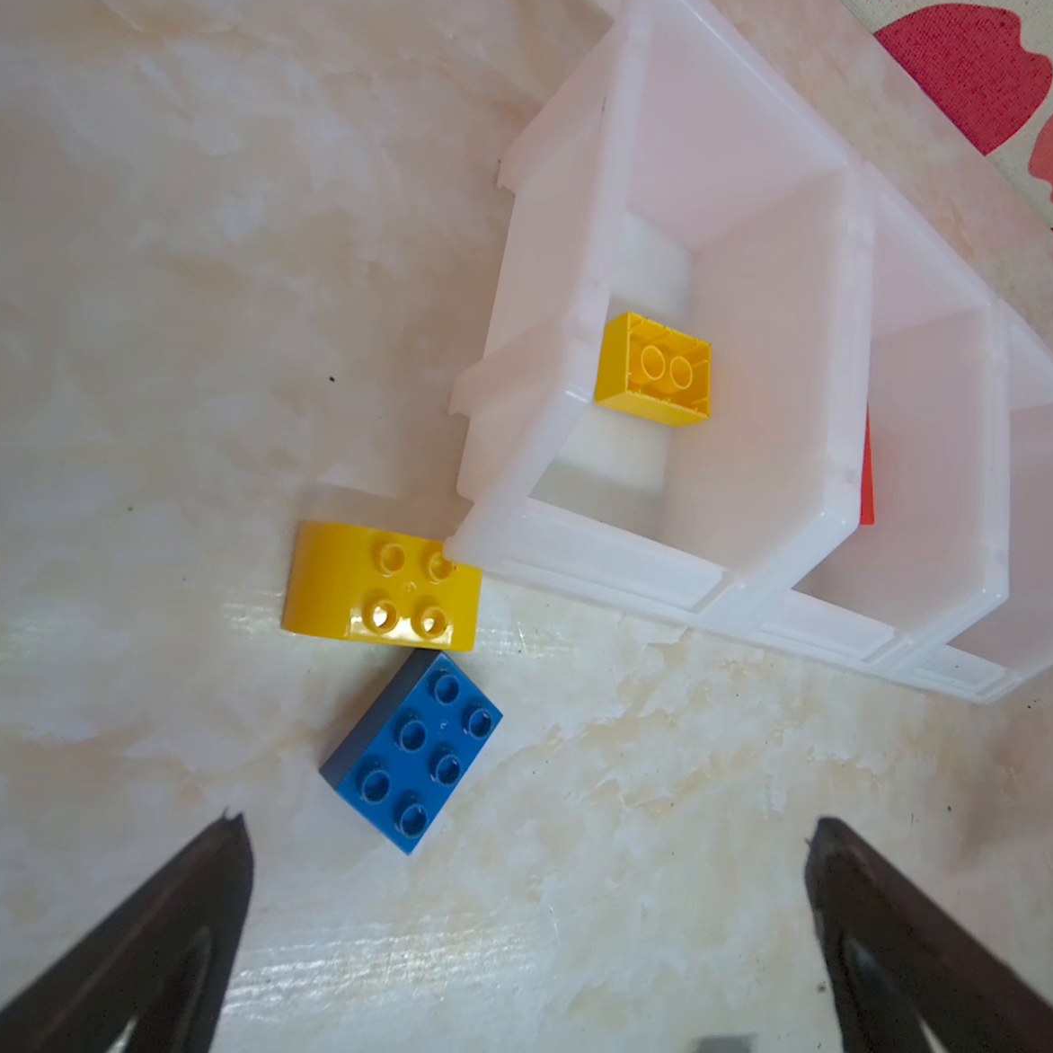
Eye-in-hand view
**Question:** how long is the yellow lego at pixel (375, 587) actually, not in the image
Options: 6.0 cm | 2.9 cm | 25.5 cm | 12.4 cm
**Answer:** 6.0 cm

